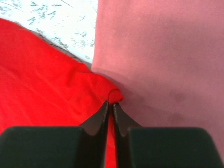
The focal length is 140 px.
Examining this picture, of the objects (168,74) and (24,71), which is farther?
(24,71)

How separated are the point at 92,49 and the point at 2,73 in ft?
0.631

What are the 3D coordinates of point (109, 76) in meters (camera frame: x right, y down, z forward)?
(-0.003, -0.010, 0.156)

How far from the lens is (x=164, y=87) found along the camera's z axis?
0.432 feet

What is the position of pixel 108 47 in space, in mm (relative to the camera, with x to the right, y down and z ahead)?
(-3, -41, 147)

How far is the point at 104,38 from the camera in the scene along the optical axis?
5.76 inches

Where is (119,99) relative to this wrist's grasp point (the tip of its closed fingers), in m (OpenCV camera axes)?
(0.009, -0.004, 0.000)

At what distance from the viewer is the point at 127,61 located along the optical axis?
0.143 m

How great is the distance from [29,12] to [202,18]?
230 mm

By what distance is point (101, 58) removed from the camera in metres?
0.154

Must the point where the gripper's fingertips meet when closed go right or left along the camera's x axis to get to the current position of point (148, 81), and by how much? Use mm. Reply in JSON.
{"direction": "right", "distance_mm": 37}

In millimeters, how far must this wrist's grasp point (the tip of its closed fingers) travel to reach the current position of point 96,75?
37

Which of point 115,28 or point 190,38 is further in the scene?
point 115,28

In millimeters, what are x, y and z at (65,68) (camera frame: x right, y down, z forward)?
(-64, -24, 188)

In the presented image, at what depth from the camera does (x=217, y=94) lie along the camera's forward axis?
116mm

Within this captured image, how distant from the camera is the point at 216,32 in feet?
0.356

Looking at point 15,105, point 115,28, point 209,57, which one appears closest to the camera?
point 209,57

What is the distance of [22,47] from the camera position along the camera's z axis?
21.5cm

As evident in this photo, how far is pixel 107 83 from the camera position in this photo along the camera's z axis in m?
0.156

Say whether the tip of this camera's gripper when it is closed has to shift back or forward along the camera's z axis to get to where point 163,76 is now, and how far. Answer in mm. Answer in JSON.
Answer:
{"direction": "back", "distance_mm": 19}

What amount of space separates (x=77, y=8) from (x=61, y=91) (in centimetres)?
11.6

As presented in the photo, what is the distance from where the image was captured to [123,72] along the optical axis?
0.147 meters

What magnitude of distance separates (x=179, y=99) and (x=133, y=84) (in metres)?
0.045

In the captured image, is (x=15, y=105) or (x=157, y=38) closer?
(x=157, y=38)

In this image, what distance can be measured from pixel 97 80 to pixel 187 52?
96mm

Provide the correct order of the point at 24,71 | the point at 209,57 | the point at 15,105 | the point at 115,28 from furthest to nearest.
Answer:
the point at 15,105 > the point at 24,71 > the point at 115,28 > the point at 209,57

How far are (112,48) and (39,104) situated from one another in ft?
0.548
